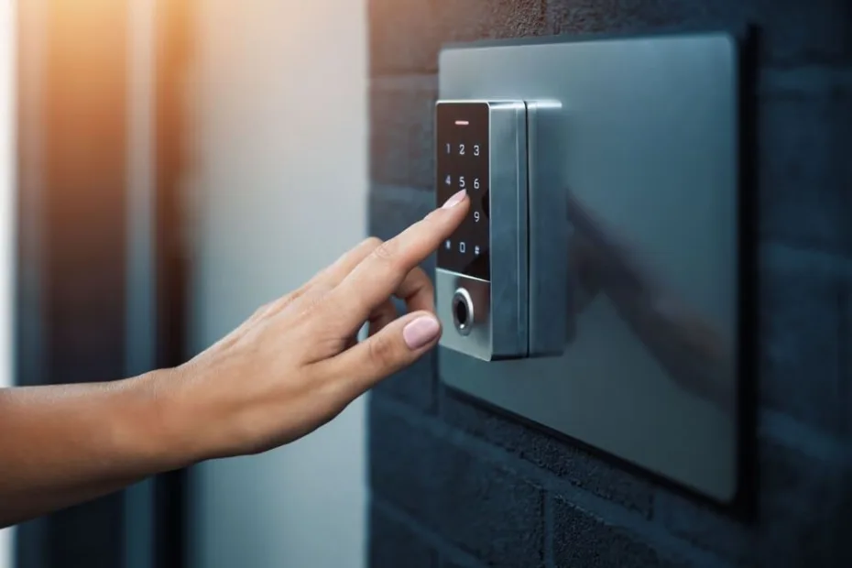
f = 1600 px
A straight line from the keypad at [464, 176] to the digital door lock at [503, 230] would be 5 cm long.
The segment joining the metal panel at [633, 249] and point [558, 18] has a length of 15 cm.
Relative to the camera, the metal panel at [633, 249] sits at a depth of 84 cm.
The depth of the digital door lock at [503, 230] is 89 cm.
